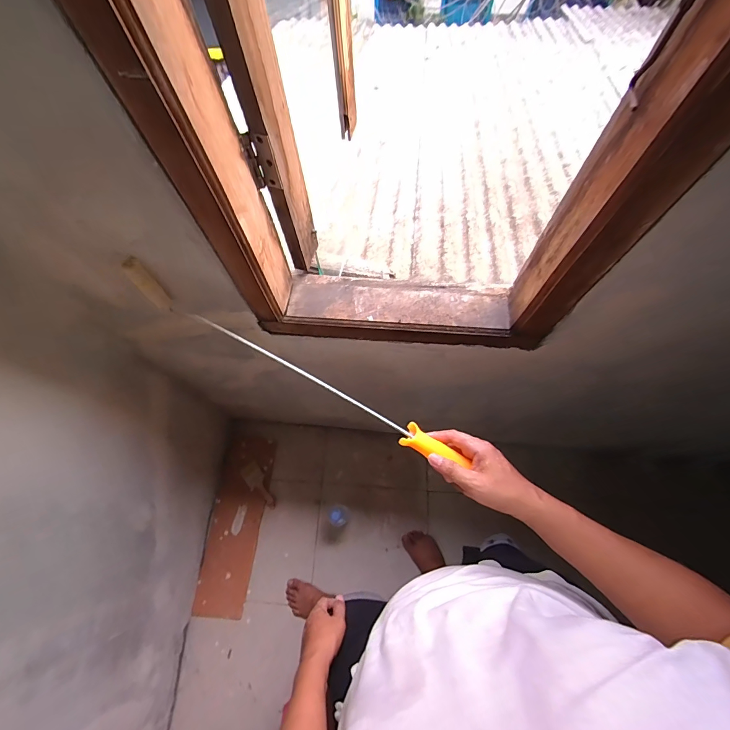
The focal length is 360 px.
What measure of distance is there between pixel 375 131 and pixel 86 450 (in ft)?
4.780

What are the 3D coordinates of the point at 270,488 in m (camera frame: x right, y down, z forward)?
(-0.357, 0.465, 1.345)

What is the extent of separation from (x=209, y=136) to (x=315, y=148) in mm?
1204

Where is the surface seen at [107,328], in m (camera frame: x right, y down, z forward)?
(-0.543, -0.076, 0.751)

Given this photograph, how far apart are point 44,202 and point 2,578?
619mm

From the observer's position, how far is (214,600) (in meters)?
1.218

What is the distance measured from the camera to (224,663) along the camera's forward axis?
45.61 inches

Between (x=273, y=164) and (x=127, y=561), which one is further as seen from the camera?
(x=127, y=561)

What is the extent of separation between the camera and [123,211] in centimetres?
41.9

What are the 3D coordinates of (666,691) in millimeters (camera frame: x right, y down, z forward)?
(176, 191, 208)

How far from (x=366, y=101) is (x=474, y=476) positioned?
72.76 inches

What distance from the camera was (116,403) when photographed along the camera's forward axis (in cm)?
81.7

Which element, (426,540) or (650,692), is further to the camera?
(426,540)

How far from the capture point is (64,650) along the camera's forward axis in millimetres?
721

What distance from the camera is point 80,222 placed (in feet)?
1.457

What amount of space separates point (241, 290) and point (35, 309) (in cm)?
39.4

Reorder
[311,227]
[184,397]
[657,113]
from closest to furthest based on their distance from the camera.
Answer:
[657,113]
[311,227]
[184,397]

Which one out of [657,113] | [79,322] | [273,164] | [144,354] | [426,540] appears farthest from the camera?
[426,540]

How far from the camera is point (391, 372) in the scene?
2.699 ft

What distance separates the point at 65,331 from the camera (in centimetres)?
66.2

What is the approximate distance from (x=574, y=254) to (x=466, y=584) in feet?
1.277

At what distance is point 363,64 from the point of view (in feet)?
6.429
